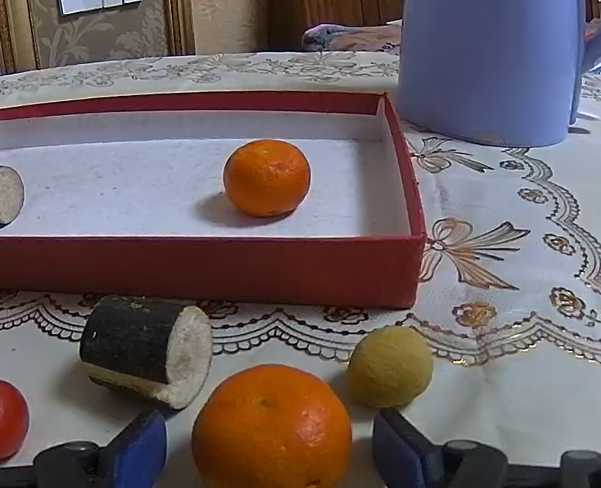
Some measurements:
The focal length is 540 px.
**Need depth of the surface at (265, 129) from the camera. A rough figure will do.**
approx. 15 in

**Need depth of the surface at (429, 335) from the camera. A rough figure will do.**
approx. 8 in

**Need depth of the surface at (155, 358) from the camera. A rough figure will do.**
approx. 6 in

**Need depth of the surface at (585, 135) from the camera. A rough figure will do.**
approx. 17 in

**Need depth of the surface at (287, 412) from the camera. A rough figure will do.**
approx. 5 in

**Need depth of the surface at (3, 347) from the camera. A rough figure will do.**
approx. 8 in

